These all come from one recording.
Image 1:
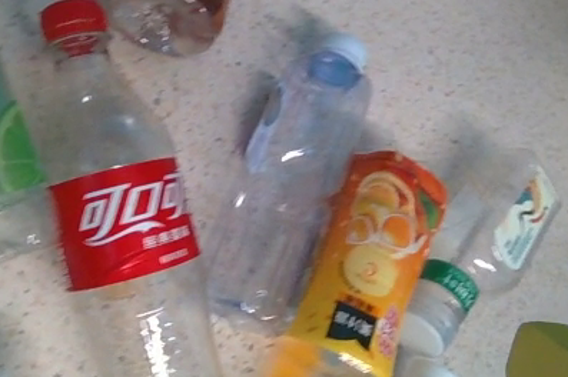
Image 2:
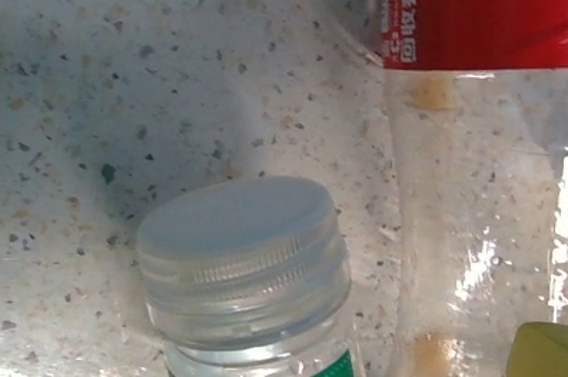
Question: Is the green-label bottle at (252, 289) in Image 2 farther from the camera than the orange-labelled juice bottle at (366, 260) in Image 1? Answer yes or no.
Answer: No

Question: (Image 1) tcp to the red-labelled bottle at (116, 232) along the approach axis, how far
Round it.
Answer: 11 cm

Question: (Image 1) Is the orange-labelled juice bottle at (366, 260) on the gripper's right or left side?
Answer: Right

